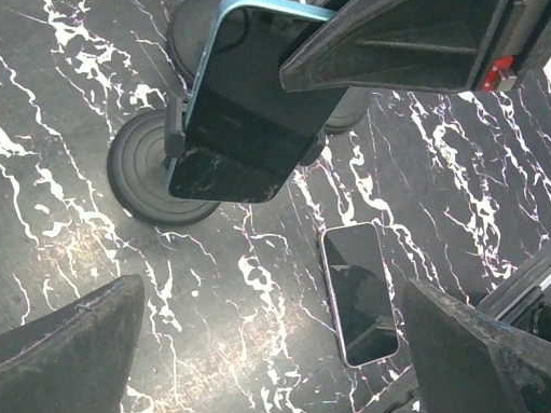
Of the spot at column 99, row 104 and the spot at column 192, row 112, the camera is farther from the spot at column 99, row 104.
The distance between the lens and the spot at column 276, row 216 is 48.3 centimeters.
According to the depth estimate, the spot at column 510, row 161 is 64.3 centimeters from the camera.
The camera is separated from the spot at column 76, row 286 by 39.3 centimeters.
